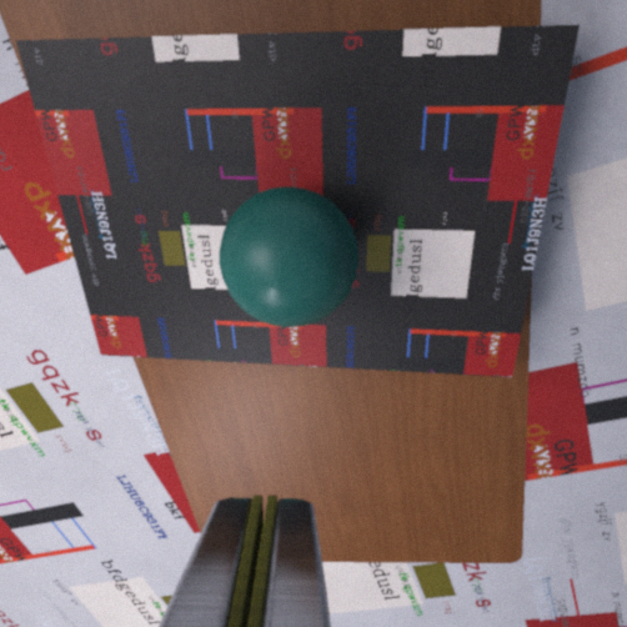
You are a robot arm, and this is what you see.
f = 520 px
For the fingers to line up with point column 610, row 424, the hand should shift 18cm to the right.
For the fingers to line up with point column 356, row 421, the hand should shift 3cm to the right.
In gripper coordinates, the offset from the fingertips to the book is 1cm to the right, 6cm up and 16cm forward.
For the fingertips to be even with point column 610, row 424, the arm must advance 18cm.
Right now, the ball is 11cm from the gripper tips.
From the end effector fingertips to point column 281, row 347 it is 18cm.
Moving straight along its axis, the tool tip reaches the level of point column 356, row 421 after 20cm.
